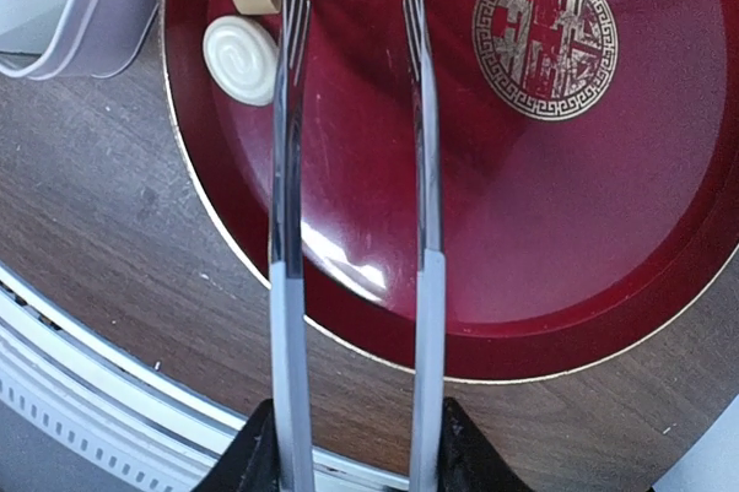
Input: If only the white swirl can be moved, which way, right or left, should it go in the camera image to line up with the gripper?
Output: right
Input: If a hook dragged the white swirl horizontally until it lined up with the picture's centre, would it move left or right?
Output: right
